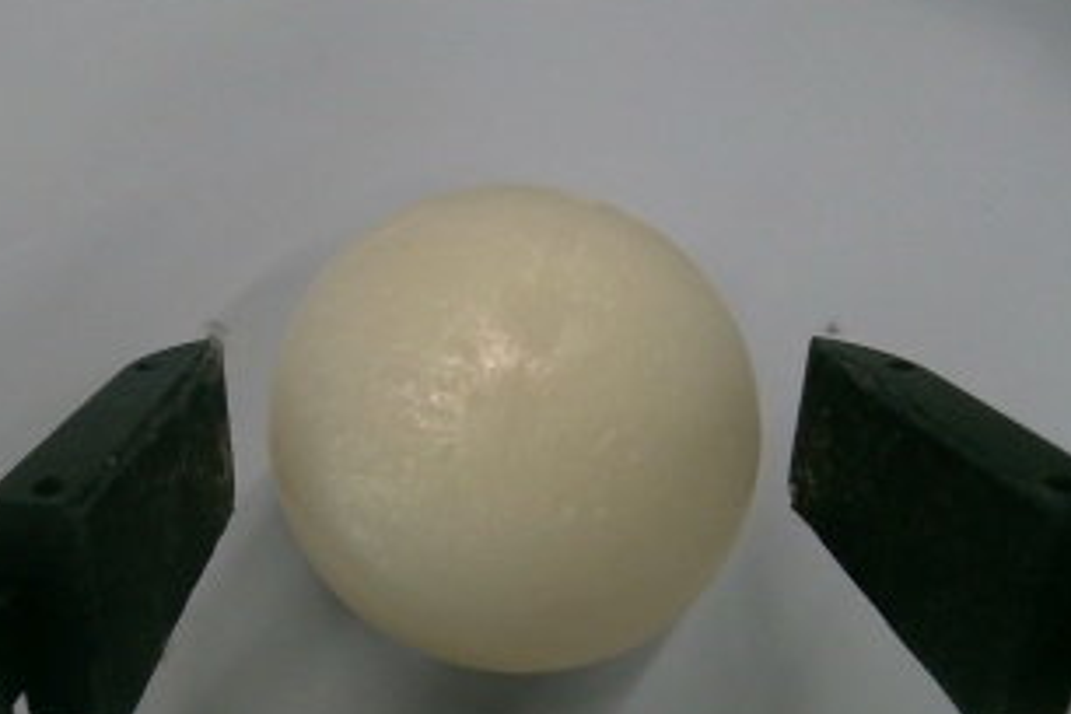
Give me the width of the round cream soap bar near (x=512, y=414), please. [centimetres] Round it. Around 6 cm, I'd say.
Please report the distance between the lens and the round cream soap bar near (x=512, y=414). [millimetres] It's about 93 mm away.
